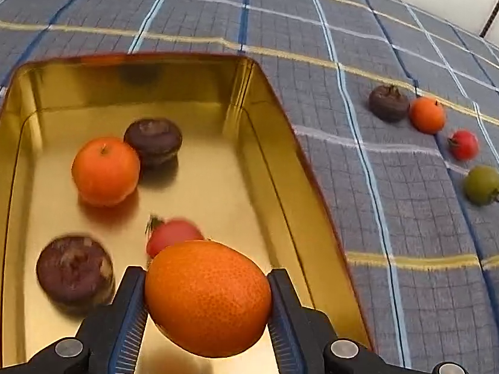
If a sheet were pulled sideways across the picture so it covered the red fruit at column 463, row 144 before the large orange at column 208, row 296, which side would it come from, left or right?
right
If the photo were mistakenly rotated 180 degrees and then flipped top-to-bottom, which side of centre would the red fruit at column 463, row 144 be on, right or left?
left
If you covered the half of the photo that does show the dark brown fruit at column 74, row 269, which half would stay visible, right or left?
right
If this photo were rotated 90 degrees counterclockwise, would the dark brown fruit at column 74, row 269 be below or above the large orange at column 208, row 296?
below
Flicking between left and right images of a stereo camera here, which would appear to jump more: the red fruit at column 463, row 144 or the large orange at column 208, row 296?
the large orange
